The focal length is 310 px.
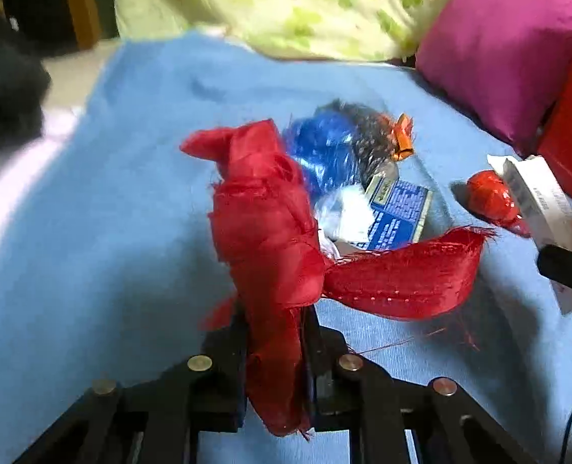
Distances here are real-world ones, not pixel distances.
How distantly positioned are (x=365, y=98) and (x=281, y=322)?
0.45 metres

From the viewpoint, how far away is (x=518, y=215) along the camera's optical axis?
0.824 ft

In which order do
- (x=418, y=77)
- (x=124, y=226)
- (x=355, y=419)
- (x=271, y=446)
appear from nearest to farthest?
(x=355, y=419) → (x=271, y=446) → (x=124, y=226) → (x=418, y=77)

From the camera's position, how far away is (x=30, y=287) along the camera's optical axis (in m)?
0.22

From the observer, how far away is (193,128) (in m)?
0.40

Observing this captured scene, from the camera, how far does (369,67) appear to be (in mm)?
601

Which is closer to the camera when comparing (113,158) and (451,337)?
(451,337)

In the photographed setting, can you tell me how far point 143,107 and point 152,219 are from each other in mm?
280

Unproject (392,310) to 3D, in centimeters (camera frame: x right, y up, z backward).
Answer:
(4.2, -3.1, -11.4)

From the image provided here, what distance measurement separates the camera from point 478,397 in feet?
0.55

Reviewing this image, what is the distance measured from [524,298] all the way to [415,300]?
0.20 metres

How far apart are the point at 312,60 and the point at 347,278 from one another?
0.70 m

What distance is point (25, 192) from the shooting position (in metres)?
0.32

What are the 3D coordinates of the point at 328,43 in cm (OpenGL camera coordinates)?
(11.5, 47.8, -68.1)

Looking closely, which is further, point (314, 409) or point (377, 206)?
point (377, 206)

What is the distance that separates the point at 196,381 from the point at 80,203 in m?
0.32

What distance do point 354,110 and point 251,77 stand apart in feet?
0.93

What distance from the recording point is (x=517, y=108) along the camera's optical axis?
35.9cm

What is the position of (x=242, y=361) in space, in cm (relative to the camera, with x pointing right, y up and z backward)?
(-1.1, -3.6, -7.9)

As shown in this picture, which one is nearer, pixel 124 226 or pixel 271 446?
pixel 271 446

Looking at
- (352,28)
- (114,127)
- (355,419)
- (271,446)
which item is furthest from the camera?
(352,28)

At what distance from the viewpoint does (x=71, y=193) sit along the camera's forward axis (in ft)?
1.02

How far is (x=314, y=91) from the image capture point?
18.57 inches
